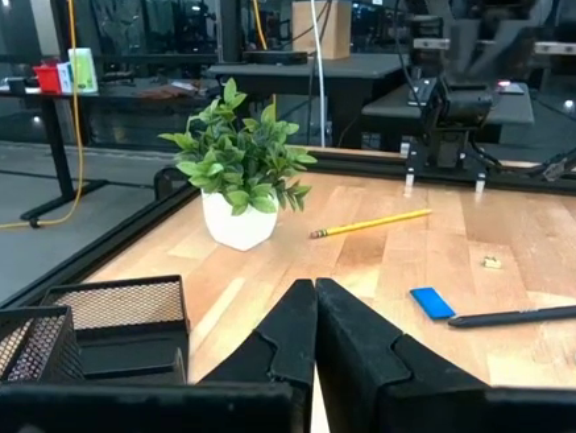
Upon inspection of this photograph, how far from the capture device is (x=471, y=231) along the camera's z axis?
0.549 meters

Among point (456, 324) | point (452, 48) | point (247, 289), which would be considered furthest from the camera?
point (452, 48)

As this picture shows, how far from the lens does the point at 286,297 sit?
9.3 centimetres

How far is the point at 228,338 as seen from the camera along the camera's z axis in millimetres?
355

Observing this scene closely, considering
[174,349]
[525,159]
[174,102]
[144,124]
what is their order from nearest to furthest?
[174,349]
[525,159]
[174,102]
[144,124]

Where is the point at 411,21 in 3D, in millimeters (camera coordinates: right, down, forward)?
(146, -229, 513)

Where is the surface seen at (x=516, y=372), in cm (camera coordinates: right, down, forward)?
(17.0, 11.7, 32.1)

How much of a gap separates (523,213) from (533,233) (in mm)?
66

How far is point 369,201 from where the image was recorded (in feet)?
2.118

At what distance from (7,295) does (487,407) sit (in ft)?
7.741

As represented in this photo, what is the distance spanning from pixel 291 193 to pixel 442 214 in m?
0.240

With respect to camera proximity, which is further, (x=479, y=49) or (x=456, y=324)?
(x=479, y=49)

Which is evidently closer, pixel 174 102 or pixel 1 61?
pixel 174 102

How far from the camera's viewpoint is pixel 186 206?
0.621 metres

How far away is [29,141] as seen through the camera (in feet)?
14.035

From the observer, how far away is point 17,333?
225mm

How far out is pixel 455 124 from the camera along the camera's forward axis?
2.197 feet

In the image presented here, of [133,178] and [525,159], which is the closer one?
[525,159]

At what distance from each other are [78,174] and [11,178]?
2.065 ft

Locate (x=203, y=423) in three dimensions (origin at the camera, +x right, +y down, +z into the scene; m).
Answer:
(-0.007, 0.017, 0.035)

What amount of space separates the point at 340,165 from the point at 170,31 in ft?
11.030

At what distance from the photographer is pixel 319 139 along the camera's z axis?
1.102 meters

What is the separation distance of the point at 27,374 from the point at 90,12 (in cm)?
416.1
